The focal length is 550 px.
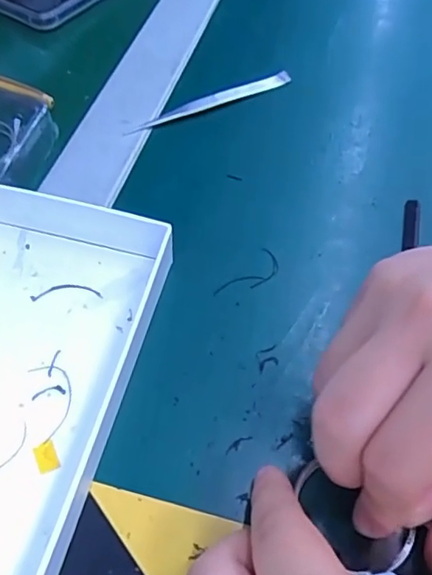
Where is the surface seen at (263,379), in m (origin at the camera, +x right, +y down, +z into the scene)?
(0.020, 0.039, 0.232)

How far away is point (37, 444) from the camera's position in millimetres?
212

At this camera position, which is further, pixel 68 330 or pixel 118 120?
pixel 118 120

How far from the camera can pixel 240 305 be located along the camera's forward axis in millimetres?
253

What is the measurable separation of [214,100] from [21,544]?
0.828ft

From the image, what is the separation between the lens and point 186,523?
0.199 metres

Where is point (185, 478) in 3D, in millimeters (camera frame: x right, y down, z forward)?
(-11, 72, 209)

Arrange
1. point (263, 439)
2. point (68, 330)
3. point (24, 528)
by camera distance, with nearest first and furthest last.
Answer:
point (24, 528) → point (263, 439) → point (68, 330)

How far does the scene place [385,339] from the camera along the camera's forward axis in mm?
167

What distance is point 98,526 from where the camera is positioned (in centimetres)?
19.8

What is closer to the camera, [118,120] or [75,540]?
[75,540]

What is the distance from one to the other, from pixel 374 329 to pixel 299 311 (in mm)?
76

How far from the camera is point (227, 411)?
0.223m

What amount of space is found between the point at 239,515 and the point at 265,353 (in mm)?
67

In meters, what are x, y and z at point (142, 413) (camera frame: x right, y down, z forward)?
(-0.029, 0.050, 0.222)

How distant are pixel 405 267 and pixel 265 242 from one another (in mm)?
95

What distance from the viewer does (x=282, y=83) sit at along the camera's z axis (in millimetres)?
341

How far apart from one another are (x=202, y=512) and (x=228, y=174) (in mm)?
172

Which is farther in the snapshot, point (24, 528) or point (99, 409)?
point (99, 409)

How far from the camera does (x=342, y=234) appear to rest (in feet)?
0.908

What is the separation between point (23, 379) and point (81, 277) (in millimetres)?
54

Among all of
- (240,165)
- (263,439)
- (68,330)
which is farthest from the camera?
(240,165)

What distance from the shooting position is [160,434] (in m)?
0.218
